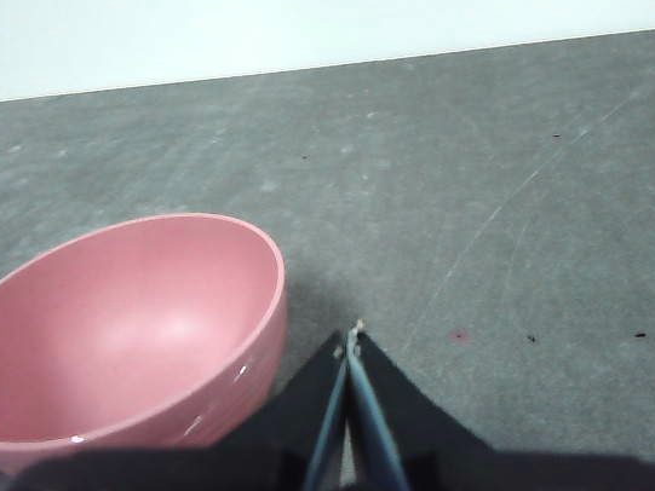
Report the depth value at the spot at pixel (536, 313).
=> about 29.6 centimetres
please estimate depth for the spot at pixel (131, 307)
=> about 29.5 centimetres
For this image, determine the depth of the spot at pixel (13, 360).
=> about 25.4 centimetres
